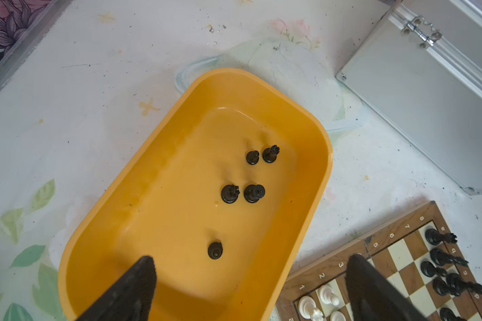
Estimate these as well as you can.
[request] If a right-to-left scan line sweeps across the photo, does it pass the gripper after or before the black pawn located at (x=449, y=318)?
[reply] after
[request] Would the horizontal pixel coordinate of the centre be smaller than that of the board located at (x=395, y=247)?
[reply] yes
[request] Where should a text box go to avoid covering the black pawn, left or right?
[reply] left
